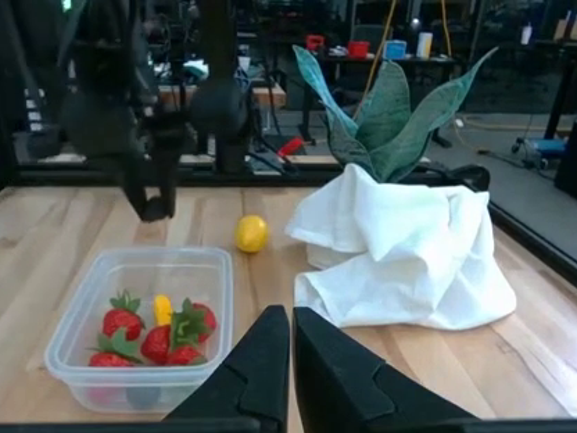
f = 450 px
<question>I'm curious how wide the white cloth located at [400, 238] is. Spell it out.</question>
<answer>one hundred twenty-four millimetres</answer>
<question>I need the length of the white cloth located at [400, 238]. Spell it out.</question>
<answer>one hundred seventy-eight millimetres</answer>
<question>What distance separates the red strawberry located at [156, 344] from the camera? Spell it out.</question>
<answer>three hundred twenty-six millimetres</answer>
